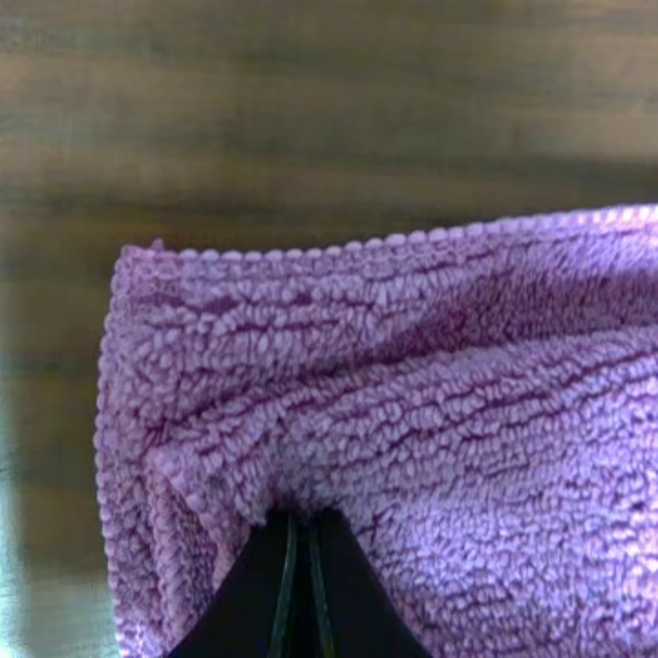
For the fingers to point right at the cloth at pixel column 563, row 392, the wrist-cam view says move up.
